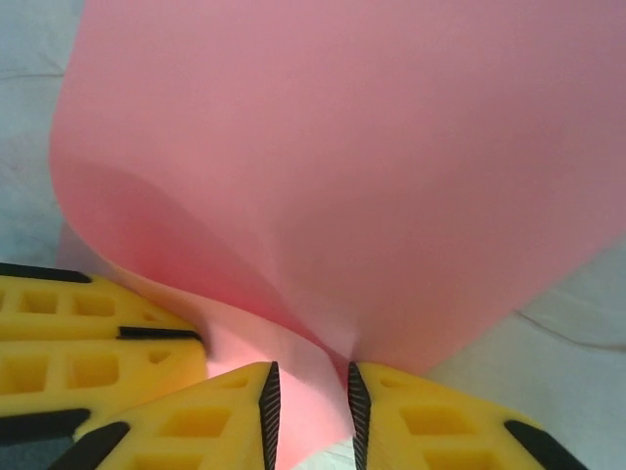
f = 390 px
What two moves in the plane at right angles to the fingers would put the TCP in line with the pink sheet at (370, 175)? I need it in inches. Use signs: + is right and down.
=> 0.4, -2.0
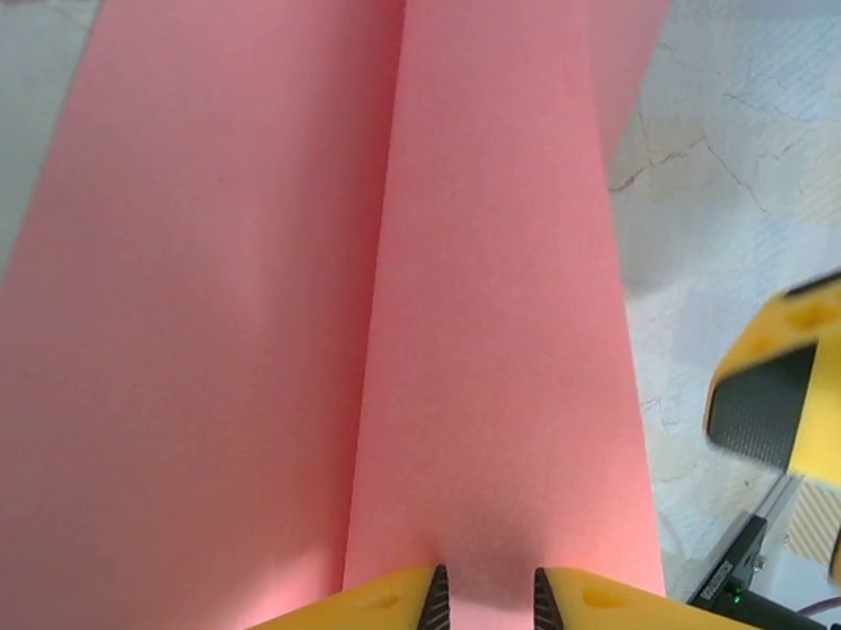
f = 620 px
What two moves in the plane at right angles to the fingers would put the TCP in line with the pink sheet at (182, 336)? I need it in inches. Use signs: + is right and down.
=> -1.4, -1.7
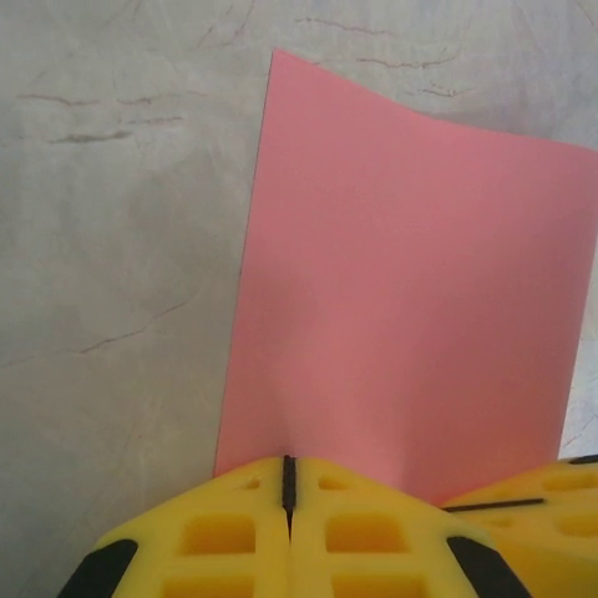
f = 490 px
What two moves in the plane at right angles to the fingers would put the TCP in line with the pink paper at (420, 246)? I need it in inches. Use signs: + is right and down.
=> 1.1, -1.5
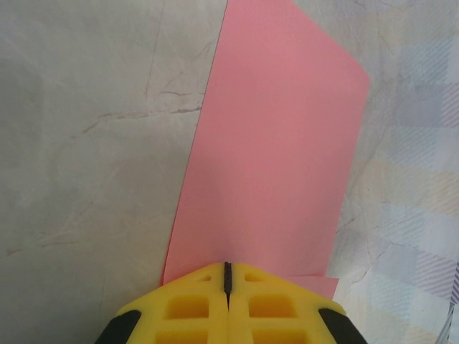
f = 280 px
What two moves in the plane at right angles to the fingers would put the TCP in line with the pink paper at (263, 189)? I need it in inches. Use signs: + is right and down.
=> 0.5, -0.9
